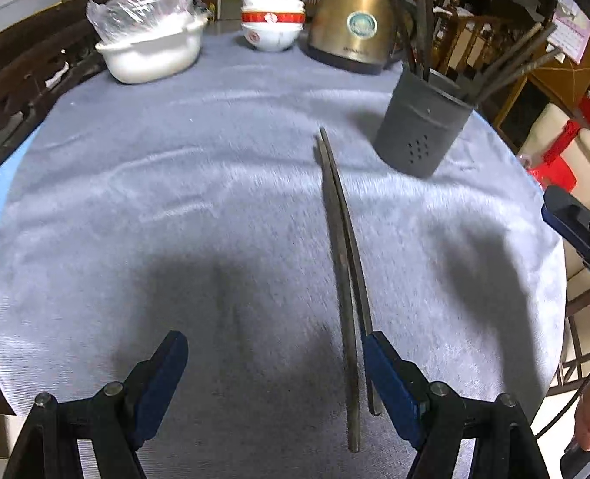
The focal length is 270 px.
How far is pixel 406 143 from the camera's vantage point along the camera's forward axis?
9.16 inches

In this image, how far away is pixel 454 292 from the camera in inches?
7.56

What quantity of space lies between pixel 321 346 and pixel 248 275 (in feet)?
0.215

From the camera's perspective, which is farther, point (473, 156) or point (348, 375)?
point (473, 156)

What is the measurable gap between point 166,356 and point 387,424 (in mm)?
140

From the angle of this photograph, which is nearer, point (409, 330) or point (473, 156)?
point (409, 330)

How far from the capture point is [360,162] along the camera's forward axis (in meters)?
0.255

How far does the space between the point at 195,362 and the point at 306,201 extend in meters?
0.146

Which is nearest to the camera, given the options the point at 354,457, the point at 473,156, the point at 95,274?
the point at 354,457

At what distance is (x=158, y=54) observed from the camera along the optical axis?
28.1 cm

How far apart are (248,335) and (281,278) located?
4.4 cm

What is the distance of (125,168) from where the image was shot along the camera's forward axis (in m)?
0.208

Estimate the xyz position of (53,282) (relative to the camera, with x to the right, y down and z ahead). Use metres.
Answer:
(-0.185, 0.028, 0.141)

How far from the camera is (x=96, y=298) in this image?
0.144 metres

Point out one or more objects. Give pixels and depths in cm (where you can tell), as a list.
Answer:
- gold kettle [353,23]
- grey tablecloth [188,209]: 19.3 cm
- plastic bag [144,14]
- dark grey perforated utensil holder [422,125]: 20.9 cm

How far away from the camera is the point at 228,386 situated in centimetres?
13.3

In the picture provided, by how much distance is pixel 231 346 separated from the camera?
0.479ft

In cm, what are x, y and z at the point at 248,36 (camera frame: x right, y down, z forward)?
(-7.7, -39.1, 39.5)
